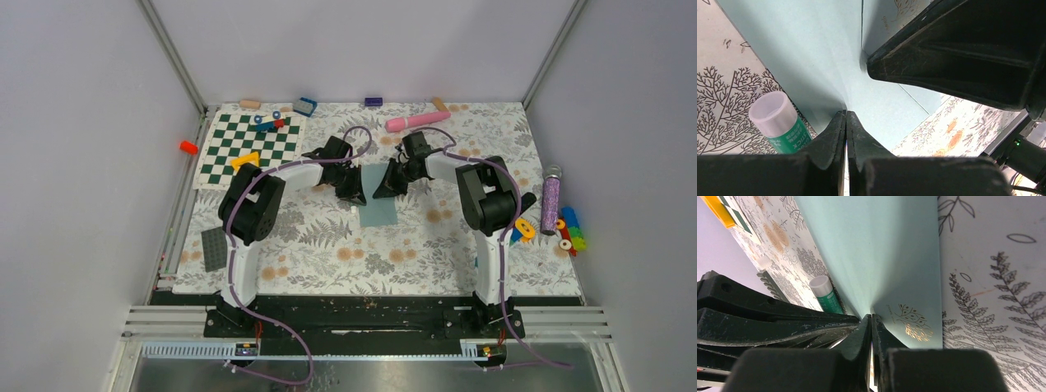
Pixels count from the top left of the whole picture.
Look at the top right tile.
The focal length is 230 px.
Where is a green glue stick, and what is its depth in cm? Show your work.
Location: (780, 128)
Endpoints: (764, 135), (796, 111)
Apparent size = √((796 − 764)² + (135 − 111)²) = 40 px
Physical size ≈ 1.8 cm
Depth = focal length × physical size ÷ apparent size = 230 × 1.8 ÷ 40 = 10.3 cm
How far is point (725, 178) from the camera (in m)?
0.03
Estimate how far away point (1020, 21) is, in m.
0.10
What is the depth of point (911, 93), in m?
0.19
